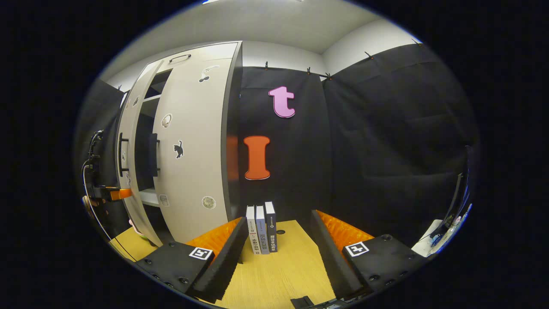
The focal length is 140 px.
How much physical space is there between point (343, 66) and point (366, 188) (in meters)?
1.332

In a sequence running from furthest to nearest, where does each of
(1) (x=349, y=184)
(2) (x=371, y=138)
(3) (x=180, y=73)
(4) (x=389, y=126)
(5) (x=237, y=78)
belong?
(1) (x=349, y=184), (2) (x=371, y=138), (4) (x=389, y=126), (5) (x=237, y=78), (3) (x=180, y=73)

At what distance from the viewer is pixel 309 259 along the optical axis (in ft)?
1.564

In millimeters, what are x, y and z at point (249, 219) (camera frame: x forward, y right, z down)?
(512, -103, 290)

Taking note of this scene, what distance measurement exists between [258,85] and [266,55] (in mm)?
590

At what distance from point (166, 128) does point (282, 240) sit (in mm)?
848

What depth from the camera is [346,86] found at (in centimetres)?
83.8

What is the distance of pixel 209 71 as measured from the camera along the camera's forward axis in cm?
35.3

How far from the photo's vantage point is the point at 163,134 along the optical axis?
12.97 inches

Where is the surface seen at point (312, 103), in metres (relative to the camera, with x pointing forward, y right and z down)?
(0.974, 0.301, -0.484)

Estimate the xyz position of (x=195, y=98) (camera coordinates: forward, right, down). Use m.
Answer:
(0.350, -0.255, -0.217)

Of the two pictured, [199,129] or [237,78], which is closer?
[199,129]

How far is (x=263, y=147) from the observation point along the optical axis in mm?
878

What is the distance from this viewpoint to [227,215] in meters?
0.386

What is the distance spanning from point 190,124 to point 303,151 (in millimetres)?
767

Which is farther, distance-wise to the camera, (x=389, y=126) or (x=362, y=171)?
(x=362, y=171)

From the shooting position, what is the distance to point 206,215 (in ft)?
1.210

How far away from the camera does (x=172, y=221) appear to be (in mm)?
341

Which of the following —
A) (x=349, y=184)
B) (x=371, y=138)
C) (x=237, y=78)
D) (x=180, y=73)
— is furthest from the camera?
(x=349, y=184)

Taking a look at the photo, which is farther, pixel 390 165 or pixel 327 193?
pixel 327 193

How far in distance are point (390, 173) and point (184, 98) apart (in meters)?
1.137

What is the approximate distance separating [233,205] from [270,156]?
0.518 meters

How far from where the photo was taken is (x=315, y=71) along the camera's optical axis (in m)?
1.057
